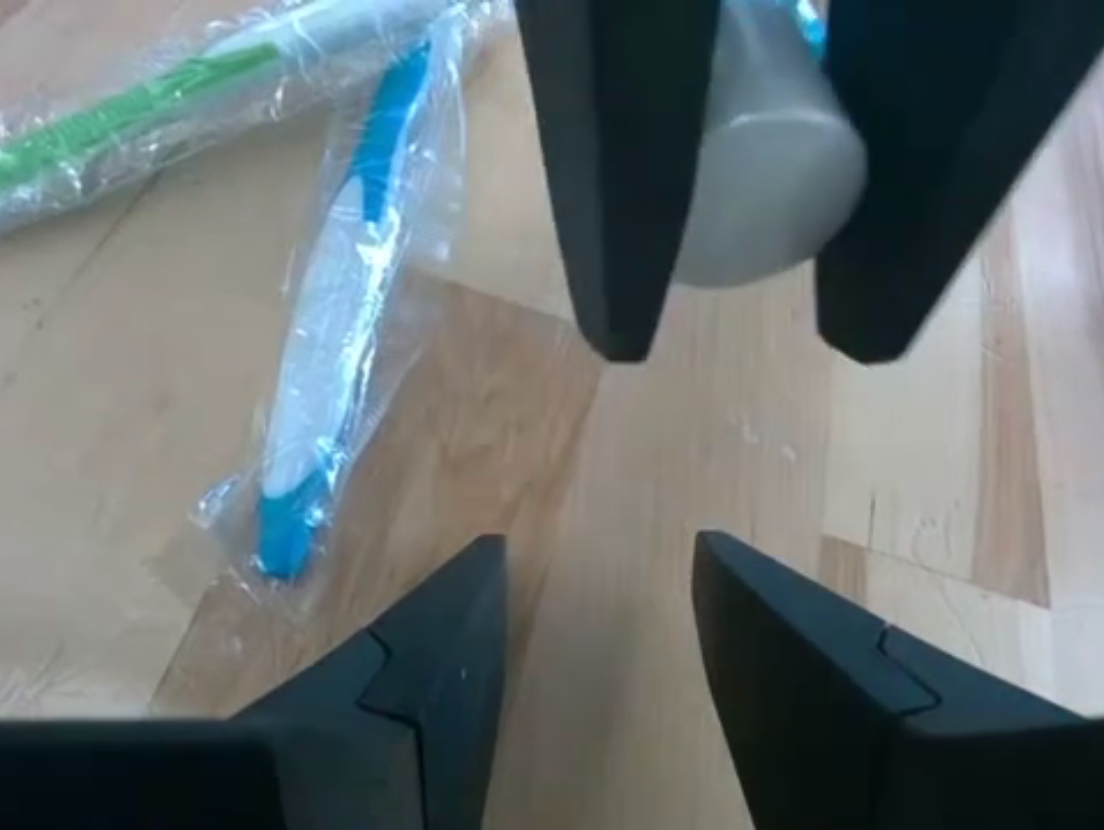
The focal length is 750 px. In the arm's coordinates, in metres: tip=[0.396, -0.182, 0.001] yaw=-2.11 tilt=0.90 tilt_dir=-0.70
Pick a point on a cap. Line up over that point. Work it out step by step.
Cap: at (770, 160)
Spot straight below the gripper: (594, 573)
Offset right in the image: about -0.003 m
Offset up in the image: about 0.011 m
Image right, in the arm's axes = (cos(yaw), sin(yaw)) = (cos(-2.11), sin(-2.11)) = (-0.513, -0.858)
Image up, in the arm's axes = (-sin(yaw), cos(yaw)) = (0.858, -0.513)
Move = offset right * image right + offset up * image up = -0.003 * (-0.513, -0.858) + 0.011 * (0.858, -0.513) = (0.011, -0.003) m
Goal = tip + move = (0.396, -0.182) + (0.011, -0.003) = (0.407, -0.185) m
Distance to move = sqrt(0.011^2 + (-0.003)^2) = 0.011 m
Lined up to begin with (within 0.02 m)? 0.011 < 0.02, so yes
